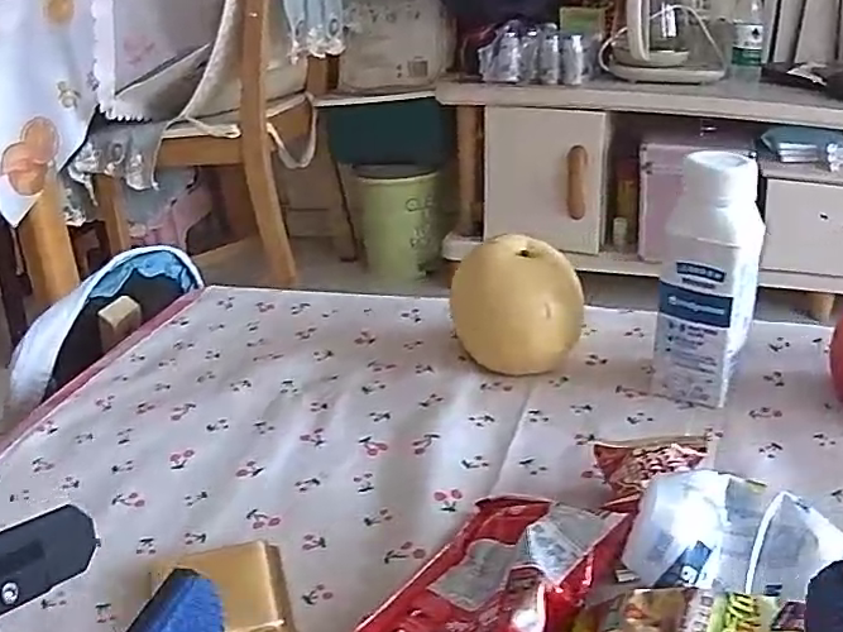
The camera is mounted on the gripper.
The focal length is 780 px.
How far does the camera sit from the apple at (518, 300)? About 44.0 centimeters
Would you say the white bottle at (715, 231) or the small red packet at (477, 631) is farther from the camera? The white bottle
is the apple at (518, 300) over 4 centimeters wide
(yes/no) Yes
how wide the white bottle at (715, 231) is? About 5.2 centimeters
